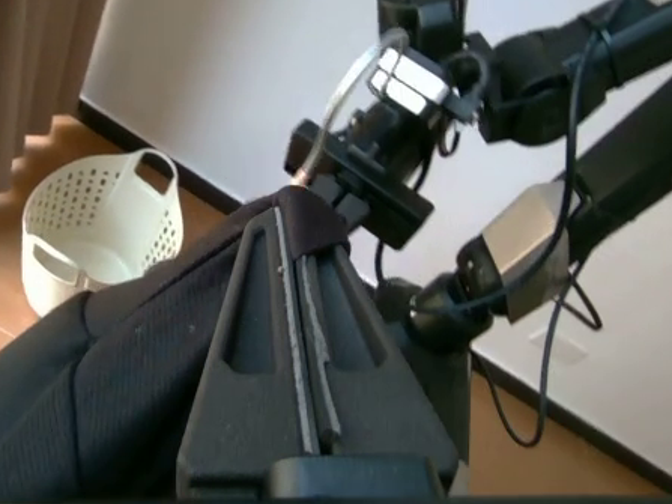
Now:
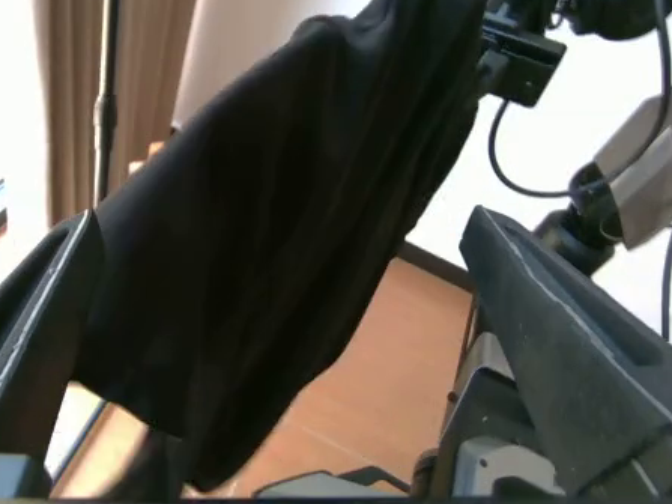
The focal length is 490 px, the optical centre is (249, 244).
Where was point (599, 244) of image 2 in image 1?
[481, 318]
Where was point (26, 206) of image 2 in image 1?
out of view
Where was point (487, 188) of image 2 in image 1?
hidden
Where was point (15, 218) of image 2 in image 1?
out of view
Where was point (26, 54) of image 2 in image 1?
out of view
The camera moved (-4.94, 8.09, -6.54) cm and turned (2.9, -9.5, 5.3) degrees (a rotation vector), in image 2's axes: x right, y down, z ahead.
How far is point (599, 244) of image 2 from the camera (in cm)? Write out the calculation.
Same point in image 1: (481, 318)
Lens distortion: small
With the camera's turn undone = (481, 318) rotated by (-2.9, 9.5, -5.3) degrees = (601, 324)
Shift in y = 324 - 244 = 80 px
Pixels from centre = 324 - 244 = 80 px
Depth = (focal length * move down - pixels from centre * move ahead) / shift = (490 * 8.09 - 80 * (-6.54)) / 80 = (3964.1 - (-523.2)) / 80 = 4487.3 / 80 = 56.1 cm
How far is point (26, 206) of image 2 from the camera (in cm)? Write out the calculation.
Same point in image 1: out of view, so can't triangulate
Depth by eye ≈ 124.4 cm
